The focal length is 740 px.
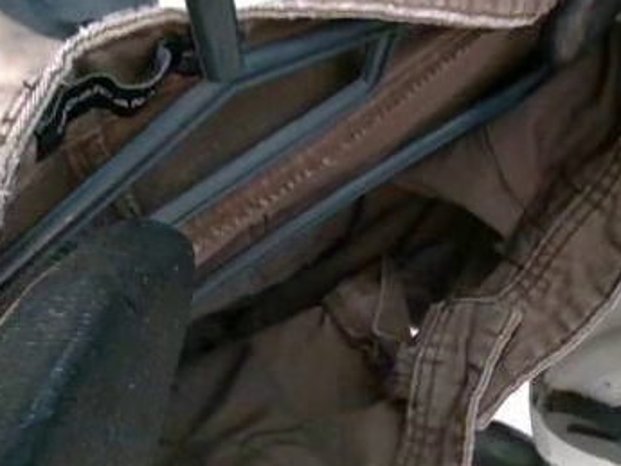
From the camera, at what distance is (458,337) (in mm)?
261

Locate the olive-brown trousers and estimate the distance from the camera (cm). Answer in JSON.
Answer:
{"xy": [384, 376], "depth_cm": 27.6}

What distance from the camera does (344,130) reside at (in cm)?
20.6

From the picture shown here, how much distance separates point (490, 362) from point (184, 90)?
0.505 ft

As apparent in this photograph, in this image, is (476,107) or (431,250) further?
(431,250)

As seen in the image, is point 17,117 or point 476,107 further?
point 476,107

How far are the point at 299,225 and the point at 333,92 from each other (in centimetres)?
5.4

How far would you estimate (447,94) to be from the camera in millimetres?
220

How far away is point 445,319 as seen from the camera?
26.7 cm

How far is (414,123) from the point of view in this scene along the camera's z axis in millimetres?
222

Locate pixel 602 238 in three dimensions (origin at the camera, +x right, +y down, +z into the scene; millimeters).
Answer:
(104, 2, 249)

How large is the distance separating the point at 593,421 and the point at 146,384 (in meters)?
0.418

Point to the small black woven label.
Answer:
[99,98]

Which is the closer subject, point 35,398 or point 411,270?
point 35,398

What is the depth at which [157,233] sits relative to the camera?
94 mm

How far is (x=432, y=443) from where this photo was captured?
24.5 centimetres

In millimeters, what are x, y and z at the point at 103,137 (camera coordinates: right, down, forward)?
(-42, -20, 150)

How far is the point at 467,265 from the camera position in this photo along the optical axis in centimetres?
28.8

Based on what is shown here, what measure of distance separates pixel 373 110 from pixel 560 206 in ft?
0.308
